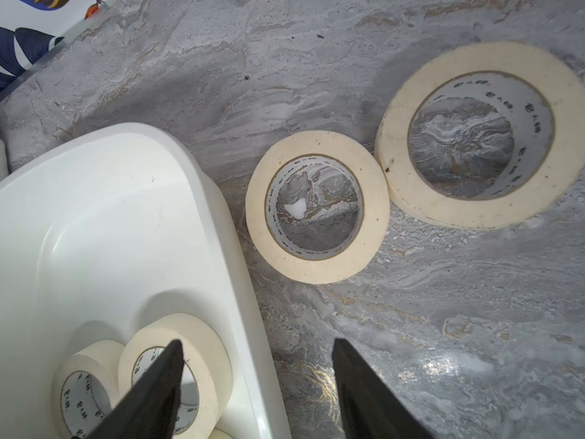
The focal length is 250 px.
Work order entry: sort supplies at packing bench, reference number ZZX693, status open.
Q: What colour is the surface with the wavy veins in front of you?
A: Mostly grey
Q: Is the spot at [520, 337] nearer the camera than the shallow off-white plastic tub at pixel [73, 213] is? Yes or no?
A: Yes.
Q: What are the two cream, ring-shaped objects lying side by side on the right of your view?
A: Rolls of tape
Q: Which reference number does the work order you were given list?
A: The work order lists reference number ZZX693.
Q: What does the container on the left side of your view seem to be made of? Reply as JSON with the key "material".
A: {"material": "plastic"}
